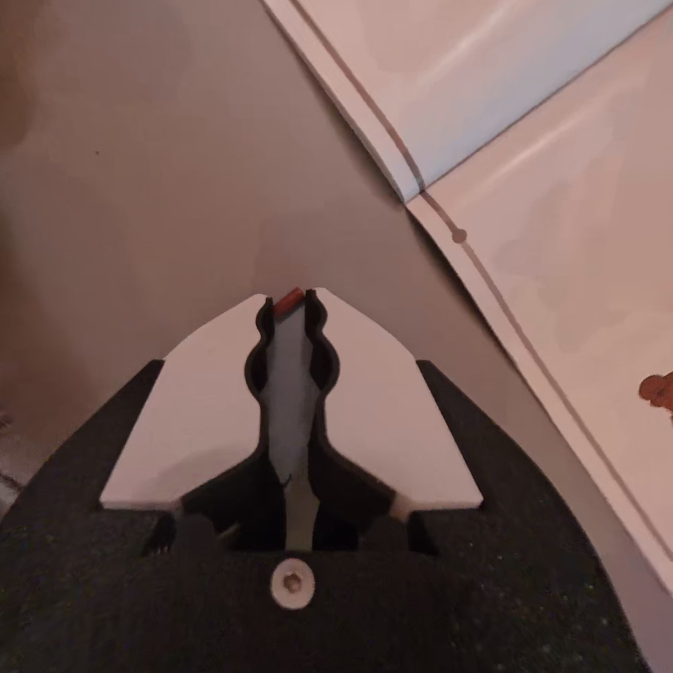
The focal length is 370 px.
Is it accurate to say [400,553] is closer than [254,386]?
Yes

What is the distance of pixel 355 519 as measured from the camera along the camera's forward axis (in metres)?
0.074

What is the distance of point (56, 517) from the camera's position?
0.184 ft

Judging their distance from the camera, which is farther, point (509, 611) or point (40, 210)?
point (40, 210)

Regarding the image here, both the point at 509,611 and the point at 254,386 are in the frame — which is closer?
the point at 509,611

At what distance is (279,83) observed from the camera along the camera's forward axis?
0.425 feet

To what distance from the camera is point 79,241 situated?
0.138m

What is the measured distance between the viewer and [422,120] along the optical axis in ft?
0.425

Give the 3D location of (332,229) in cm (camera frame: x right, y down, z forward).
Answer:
(-0.3, -4.1, 14.0)

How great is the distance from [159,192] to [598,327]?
17.4 centimetres

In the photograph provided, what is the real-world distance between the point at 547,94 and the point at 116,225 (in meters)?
0.162

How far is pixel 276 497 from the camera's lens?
6.44 inches

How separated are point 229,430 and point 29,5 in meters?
0.173

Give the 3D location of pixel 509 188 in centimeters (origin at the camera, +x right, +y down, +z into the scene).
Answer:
(6.0, -5.3, 13.9)

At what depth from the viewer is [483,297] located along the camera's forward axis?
0.482 ft

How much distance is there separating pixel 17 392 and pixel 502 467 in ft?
0.616

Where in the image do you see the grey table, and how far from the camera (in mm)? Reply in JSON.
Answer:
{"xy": [140, 124], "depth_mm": 130}

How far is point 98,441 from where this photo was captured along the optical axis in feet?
0.224
